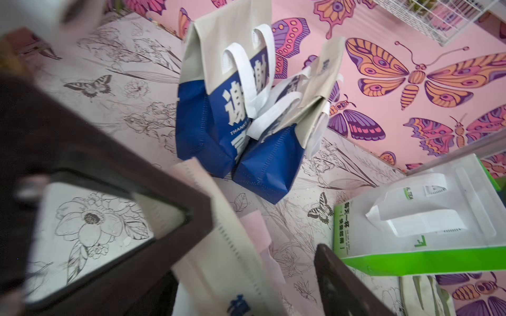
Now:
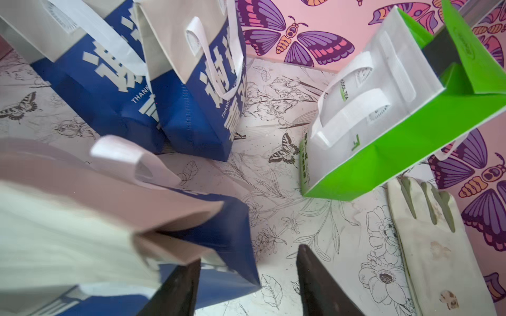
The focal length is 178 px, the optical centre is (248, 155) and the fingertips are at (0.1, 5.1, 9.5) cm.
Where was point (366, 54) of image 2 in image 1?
[440, 175]
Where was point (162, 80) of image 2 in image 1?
[276, 133]
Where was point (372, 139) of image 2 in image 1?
[441, 248]
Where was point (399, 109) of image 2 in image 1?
[475, 236]
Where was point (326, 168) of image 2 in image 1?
[378, 249]
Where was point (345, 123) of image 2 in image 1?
[422, 227]
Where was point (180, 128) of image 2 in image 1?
[256, 167]
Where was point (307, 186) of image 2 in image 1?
[345, 253]
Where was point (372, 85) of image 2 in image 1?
[446, 204]
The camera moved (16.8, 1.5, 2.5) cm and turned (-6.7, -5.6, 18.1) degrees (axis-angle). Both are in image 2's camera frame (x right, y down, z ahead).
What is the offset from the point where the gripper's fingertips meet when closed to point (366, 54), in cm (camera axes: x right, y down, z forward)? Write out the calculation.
Match in image 1: (440, 175)
Lens distortion: small
Corrected for the turn = (440, 175) rotated by (6.7, 5.6, -18.1) degrees = (478, 84)
Parallax in x = 478 - 366 = 112 px
Pixels from centre = 478 - 248 = 230 px
Depth = (focal length * move right - pixels from centre * move ahead) / parallax = (178 * 16.8 - 230 * 2.5) / 112 = (2990.4 - 575) / 112 = 2415.4 / 112 = 21.6 cm
Right of the camera: about 14.4 cm
Down from the camera: about -11.4 cm
From the fingertips = (right, down, depth) - fingertips = (14.4, -11.4, 21.6) - (0.1, 5.1, 9.5) = (14.3, -16.5, 12.1) cm
Between the fingers? no
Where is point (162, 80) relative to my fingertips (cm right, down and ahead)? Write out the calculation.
Match in image 1: (276, 133)
Lens distortion: small
Corrected for the turn = (276, 133) rotated by (6.7, 5.6, -18.1) degrees = (283, 100)
Parallax in x = 283 - 162 = 121 px
Pixels from centre = 283 - 248 = 35 px
Depth = (focal length * move right - pixels from centre * move ahead) / parallax = (178 * 16.8 - 35 * 2.5) / 121 = (2990.4 - 87.5) / 121 = 2902.9 / 121 = 24.0 cm
Right of the camera: about -11.6 cm
Down from the camera: about -9.3 cm
From the fingertips = (right, down, depth) - fingertips = (-11.6, -9.3, 24.0) - (0.1, 5.1, 9.5) = (-11.7, -14.4, 14.5) cm
Between the fingers? no
